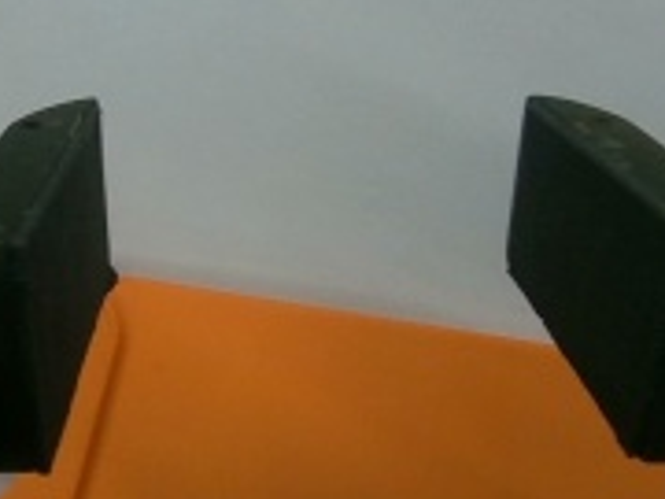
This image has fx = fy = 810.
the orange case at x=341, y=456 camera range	152 millimetres.
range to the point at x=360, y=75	188 millimetres.
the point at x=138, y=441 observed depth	156 millimetres.
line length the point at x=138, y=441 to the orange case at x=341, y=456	39 millimetres.
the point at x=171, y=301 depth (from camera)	165 millimetres.
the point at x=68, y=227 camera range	88 millimetres.
